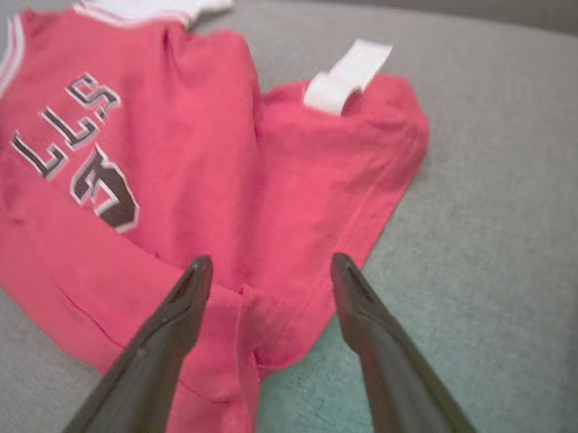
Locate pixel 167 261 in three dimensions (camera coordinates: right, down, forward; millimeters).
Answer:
(-63, 23, 149)

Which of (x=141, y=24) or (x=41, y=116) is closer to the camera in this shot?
(x=41, y=116)

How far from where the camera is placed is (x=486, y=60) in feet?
0.732

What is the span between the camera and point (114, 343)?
136 mm

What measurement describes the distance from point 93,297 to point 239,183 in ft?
0.323

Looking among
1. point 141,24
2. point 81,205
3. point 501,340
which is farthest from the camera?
point 141,24

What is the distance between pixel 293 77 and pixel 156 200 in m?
0.133

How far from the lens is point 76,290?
14.7cm

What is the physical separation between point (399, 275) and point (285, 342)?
66 millimetres

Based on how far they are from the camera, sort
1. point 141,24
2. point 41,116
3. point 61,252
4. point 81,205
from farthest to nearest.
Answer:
point 141,24 → point 41,116 → point 81,205 → point 61,252

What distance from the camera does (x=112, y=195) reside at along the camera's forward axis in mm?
178

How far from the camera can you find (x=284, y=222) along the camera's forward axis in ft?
0.545

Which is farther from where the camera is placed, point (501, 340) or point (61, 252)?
point (61, 252)

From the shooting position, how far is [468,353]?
135 mm

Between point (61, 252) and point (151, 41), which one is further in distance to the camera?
point (151, 41)

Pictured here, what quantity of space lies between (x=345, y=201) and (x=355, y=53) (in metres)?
0.131

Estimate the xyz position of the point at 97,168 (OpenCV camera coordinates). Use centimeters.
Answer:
(-12.8, -3.3, 19.2)

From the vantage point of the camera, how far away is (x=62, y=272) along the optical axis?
153 mm

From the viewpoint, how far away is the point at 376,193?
0.169 metres

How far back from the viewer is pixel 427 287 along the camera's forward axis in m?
0.148

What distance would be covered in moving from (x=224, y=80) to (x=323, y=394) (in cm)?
18.2

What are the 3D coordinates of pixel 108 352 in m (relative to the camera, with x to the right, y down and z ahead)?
(-0.090, 0.068, 0.136)

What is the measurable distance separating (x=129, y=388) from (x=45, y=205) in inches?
7.06
